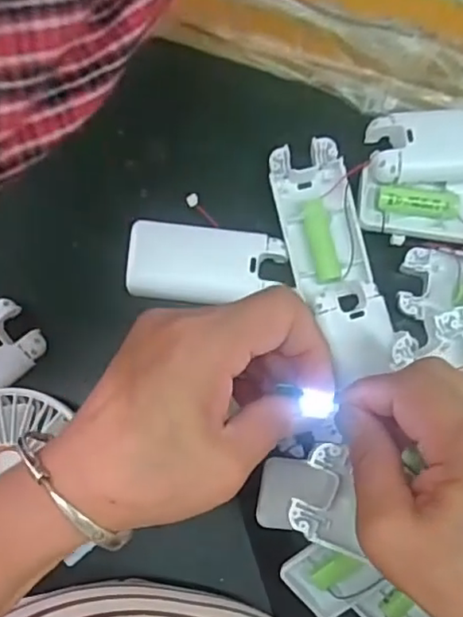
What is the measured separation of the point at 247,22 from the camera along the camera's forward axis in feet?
1.34

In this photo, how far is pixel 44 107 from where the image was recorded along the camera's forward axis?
21.5 centimetres

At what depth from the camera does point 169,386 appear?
204 mm

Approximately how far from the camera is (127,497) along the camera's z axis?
0.20 m

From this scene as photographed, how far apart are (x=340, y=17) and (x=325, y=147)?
7.1 cm

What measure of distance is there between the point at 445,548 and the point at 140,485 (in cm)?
11.0

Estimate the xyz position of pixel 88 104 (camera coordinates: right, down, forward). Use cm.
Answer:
(-4.9, -6.5, 22.4)

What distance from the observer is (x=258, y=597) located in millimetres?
341

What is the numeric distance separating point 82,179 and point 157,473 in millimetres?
239

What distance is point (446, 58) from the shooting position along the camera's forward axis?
0.41 meters

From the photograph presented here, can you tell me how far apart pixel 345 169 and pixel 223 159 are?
0.08m

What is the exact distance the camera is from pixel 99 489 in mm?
201

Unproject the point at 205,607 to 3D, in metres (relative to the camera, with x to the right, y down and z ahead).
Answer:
(-0.014, 0.163, 0.304)

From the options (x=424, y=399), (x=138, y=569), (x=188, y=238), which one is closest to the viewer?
(x=424, y=399)

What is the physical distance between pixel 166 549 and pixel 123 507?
0.536 ft

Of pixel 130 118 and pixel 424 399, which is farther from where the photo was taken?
pixel 130 118

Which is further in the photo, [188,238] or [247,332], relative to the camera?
[188,238]

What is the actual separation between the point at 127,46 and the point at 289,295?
0.331 feet

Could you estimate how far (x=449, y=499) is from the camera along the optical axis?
0.21 meters

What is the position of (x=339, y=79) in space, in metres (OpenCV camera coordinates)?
(0.064, -0.133, 0.420)

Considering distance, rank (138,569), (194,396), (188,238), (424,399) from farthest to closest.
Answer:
(188,238) > (138,569) > (424,399) > (194,396)

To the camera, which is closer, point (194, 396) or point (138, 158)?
point (194, 396)

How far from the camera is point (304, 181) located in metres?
0.40
